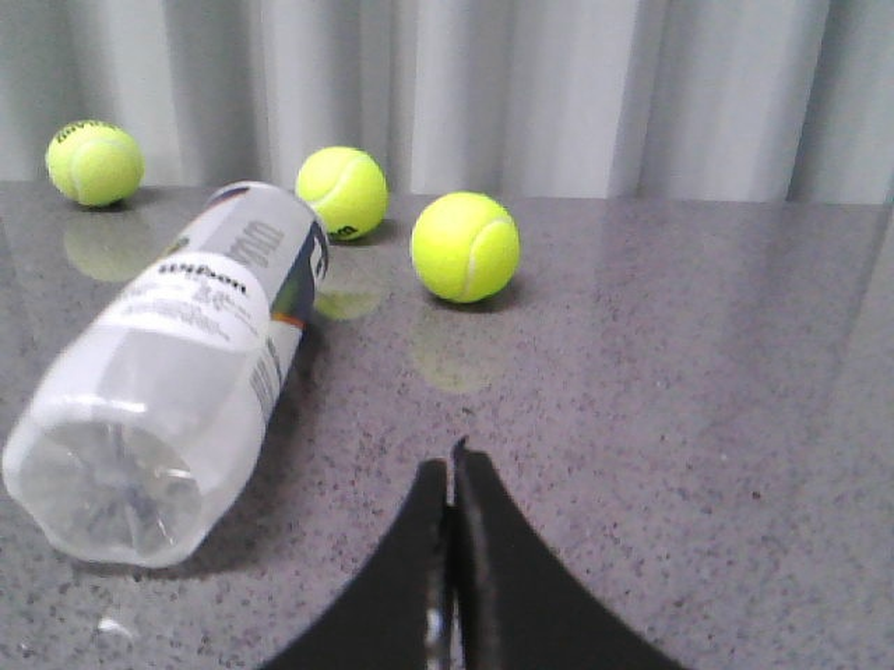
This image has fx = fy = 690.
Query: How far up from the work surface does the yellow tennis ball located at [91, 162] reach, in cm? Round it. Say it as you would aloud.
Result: Six centimetres
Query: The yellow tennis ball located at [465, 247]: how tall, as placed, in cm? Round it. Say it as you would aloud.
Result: Six centimetres
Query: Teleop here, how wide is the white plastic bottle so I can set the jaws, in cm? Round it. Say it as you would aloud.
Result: Seven centimetres
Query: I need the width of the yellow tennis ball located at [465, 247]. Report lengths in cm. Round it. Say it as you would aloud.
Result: Six centimetres
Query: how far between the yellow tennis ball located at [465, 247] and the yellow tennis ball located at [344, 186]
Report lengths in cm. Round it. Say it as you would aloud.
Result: Fourteen centimetres
